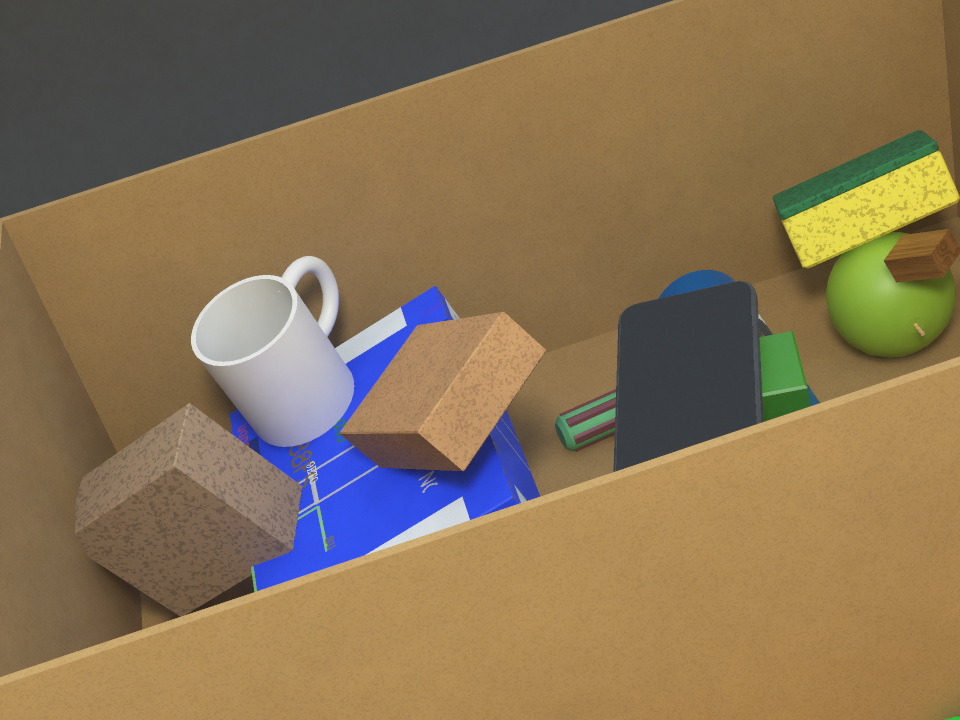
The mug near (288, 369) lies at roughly eighty-nine centimetres from the camera.
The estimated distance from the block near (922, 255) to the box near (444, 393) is thirty centimetres.
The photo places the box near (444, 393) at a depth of seventy-nine centimetres.
